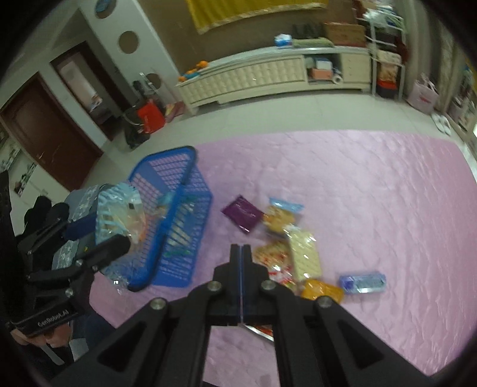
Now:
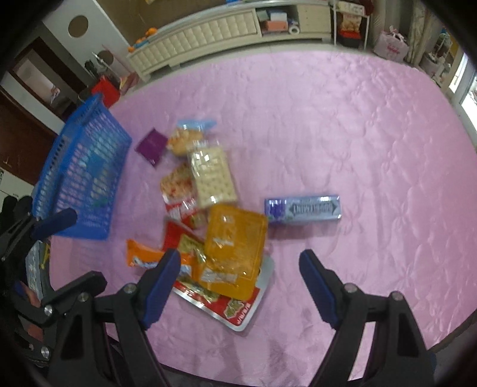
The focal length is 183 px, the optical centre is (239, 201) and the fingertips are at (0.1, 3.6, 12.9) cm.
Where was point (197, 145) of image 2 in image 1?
[292, 228]
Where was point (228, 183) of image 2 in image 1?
[317, 264]
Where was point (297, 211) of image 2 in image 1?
[361, 286]
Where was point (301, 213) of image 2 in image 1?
[362, 287]
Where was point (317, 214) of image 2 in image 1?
[372, 288]
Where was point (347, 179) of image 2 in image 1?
[391, 261]
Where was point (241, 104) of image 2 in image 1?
[320, 189]
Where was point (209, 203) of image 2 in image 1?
[304, 278]
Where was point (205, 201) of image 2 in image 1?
[301, 276]
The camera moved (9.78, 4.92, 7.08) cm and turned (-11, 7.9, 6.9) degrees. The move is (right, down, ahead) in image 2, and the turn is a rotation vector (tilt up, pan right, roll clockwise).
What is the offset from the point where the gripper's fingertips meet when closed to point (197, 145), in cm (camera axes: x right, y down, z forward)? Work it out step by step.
Match in image 1: (292, 228)
Lens distortion: small
Without the rotation = (292, 228) rotated by (11, -7.9, -6.9) degrees = (266, 188)
Parallax in x = 266 - 197 = 69 px
Pixels from centre = 266 - 239 = 27 px
Depth = (focal length × move right - pixels from centre × move ahead) / parallax = (183 × 9.78 - 27 × 7.08) / 69 = (1789.74 - 191.16) / 69 = 1598.58 / 69 = 23.2 cm
Right of the camera ≈ -5.7 cm
Down from the camera ≈ -7.5 cm
From the fingertips = (right, down, depth) - fingertips = (-5.7, -7.5, 23.2) - (0.1, 3.6, 12.9) = (-5.8, -11.1, 10.3) cm
Would the fingertips close on that exact spot? no
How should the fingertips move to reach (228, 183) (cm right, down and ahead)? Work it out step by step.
Match in image 1: (317, 264)
Lens distortion: too large to triangulate
Estimated depth ≈ 20.4 cm
Right of the camera = (x - centre x) × depth / focal length = (228 - 239) × 20.4 / 183 = -1.2 cm
Down from the camera = (y - centre y) × depth / focal length = (183 - 201) × 20.4 / 183 = -2.0 cm
From the fingertips = (right, down, depth) - fingertips = (-1.2, -2.0, 20.4) - (0.1, 3.6, 12.9) = (-1.3, -5.6, 7.5) cm
Would the fingertips close on that exact spot? no
